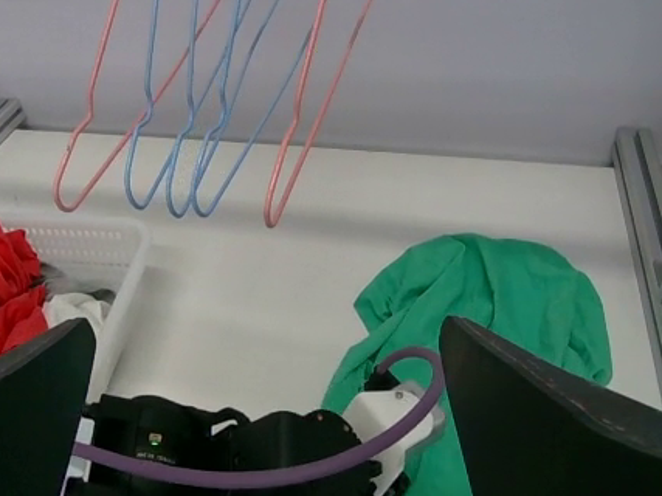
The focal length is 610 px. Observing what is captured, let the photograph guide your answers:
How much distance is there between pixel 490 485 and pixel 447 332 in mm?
42

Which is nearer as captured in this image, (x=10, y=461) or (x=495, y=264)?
(x=10, y=461)

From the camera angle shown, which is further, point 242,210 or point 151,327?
point 242,210

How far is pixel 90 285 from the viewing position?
0.70 metres

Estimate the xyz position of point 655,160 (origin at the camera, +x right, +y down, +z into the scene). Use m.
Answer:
(0.406, -0.110, 0.805)

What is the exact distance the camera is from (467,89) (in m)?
0.85

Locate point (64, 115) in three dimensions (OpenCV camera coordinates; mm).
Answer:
(-477, -238, 1042)

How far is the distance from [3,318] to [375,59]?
57.5 centimetres

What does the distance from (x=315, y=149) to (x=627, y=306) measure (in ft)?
1.55

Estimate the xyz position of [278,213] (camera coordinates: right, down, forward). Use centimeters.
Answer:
(-7.3, -4.7, 81.8)

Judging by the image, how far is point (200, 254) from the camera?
0.79 m

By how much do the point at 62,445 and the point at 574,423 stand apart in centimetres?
9.8

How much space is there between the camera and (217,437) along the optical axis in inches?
14.83

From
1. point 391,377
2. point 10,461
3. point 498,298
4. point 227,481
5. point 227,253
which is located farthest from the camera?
point 227,253

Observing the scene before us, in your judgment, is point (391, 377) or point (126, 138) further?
point (126, 138)

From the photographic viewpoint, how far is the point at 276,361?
0.66 meters

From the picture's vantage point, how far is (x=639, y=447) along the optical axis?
0.08 metres

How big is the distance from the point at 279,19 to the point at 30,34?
1.401ft

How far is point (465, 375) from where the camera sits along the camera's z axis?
135mm

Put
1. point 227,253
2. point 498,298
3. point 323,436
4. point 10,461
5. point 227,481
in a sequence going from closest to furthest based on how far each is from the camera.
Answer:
point 10,461, point 227,481, point 323,436, point 498,298, point 227,253

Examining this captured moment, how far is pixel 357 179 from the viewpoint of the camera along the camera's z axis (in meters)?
0.88

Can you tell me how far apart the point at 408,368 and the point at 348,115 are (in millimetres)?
444

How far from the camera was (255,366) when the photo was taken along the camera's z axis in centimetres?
66.2
